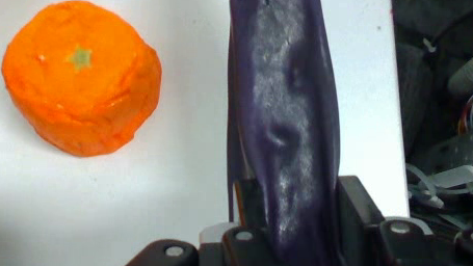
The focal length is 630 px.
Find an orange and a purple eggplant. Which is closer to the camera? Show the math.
Orange: pixel (83, 76), depth ≈ 23.6 cm
Purple eggplant: pixel (281, 91), depth ≈ 19.5 cm
Compare the depths: 19.5 < 23.6
Closer: purple eggplant
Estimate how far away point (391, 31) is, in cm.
29.9
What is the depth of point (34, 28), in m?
0.240
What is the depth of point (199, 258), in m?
0.148
